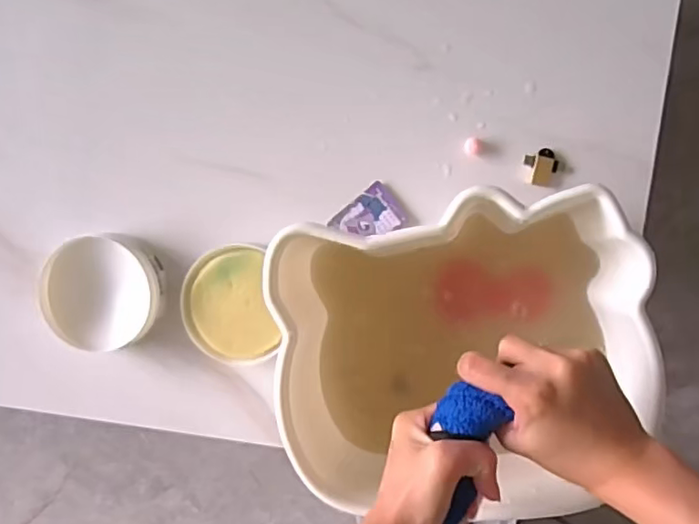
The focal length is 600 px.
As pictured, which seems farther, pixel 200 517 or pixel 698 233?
pixel 200 517

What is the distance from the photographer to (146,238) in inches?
22.28

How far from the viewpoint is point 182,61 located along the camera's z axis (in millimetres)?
549

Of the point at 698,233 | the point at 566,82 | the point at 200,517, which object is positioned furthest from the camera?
the point at 200,517

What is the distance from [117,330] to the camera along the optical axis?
0.52m

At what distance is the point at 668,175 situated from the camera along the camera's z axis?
0.88 m

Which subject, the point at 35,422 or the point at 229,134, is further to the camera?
the point at 35,422

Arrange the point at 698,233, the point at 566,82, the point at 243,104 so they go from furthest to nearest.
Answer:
1. the point at 698,233
2. the point at 243,104
3. the point at 566,82

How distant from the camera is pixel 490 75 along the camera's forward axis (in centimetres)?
49.5

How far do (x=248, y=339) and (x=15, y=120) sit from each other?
0.974 feet

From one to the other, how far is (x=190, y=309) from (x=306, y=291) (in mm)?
117

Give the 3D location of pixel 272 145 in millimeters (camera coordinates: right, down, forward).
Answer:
(-69, -105, 543)

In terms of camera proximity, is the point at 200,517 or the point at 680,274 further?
the point at 200,517

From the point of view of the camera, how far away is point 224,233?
21.98 inches

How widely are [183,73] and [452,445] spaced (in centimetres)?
40.9

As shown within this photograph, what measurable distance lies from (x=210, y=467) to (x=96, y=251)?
599 mm

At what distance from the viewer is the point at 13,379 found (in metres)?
0.58

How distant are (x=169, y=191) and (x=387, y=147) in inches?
8.23

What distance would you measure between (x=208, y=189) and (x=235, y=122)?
6.6 centimetres

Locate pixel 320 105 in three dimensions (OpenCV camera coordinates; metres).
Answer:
(-0.025, -0.137, 0.527)

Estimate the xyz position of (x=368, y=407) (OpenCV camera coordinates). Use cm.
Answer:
(1.7, 12.4, 50.4)

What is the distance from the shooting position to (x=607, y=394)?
12.87 inches

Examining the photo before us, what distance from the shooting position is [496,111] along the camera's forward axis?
0.50m
